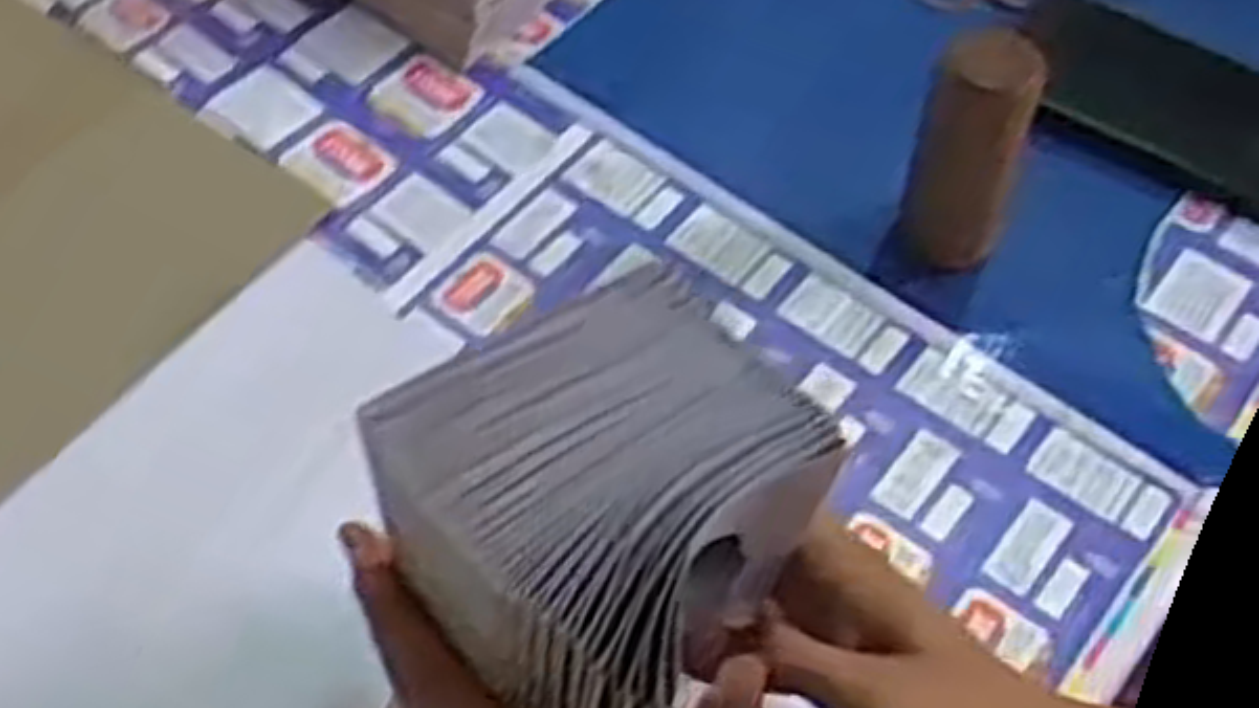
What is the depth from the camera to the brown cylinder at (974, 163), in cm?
62.7
